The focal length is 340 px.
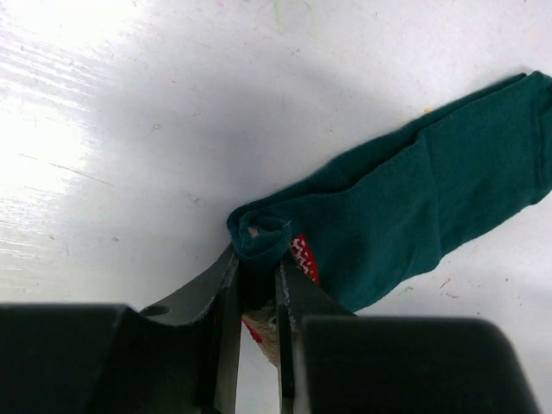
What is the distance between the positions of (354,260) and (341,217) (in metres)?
0.025

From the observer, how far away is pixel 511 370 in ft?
0.103

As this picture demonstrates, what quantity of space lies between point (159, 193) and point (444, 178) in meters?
0.140

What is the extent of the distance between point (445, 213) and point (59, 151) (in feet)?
0.600

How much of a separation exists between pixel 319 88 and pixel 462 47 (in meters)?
0.077

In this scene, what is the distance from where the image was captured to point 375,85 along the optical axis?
0.495 feet

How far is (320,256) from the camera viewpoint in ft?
0.531

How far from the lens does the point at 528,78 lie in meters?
0.173

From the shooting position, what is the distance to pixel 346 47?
0.458 ft

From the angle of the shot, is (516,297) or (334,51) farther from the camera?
(516,297)

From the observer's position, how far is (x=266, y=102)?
13.7cm

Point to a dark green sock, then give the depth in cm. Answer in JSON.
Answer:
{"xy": [414, 194], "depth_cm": 16.8}

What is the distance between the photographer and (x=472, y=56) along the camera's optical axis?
163 mm

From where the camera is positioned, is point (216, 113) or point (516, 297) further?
point (516, 297)

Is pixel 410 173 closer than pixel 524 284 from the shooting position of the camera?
Yes

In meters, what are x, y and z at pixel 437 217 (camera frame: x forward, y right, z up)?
(0.180, 0.087, -0.005)

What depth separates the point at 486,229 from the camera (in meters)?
0.200

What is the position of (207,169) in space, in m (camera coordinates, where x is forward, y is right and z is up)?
(0.139, -0.028, 0.016)

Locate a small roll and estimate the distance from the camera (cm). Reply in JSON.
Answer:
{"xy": [259, 233], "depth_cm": 13.5}
